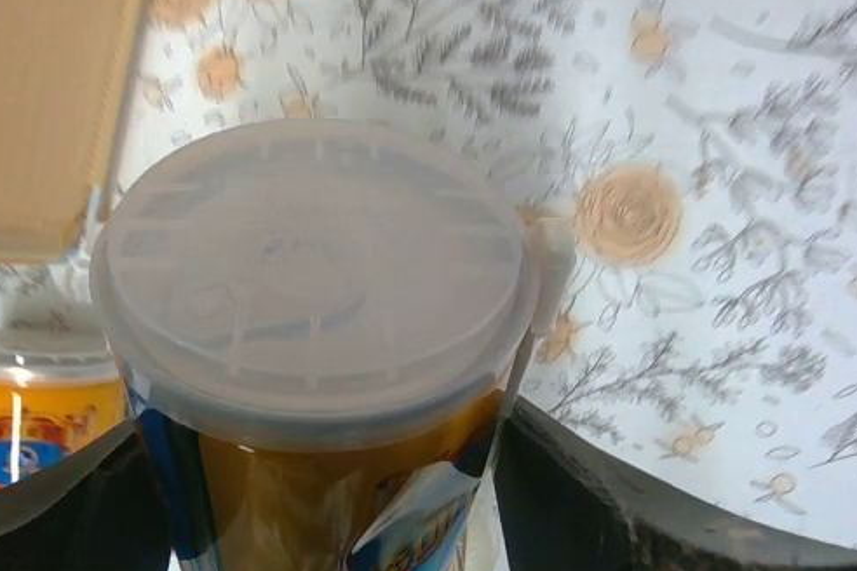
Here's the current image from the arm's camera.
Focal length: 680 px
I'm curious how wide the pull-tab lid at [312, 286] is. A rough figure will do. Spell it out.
Six centimetres.

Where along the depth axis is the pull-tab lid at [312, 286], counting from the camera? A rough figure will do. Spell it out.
Nine centimetres.

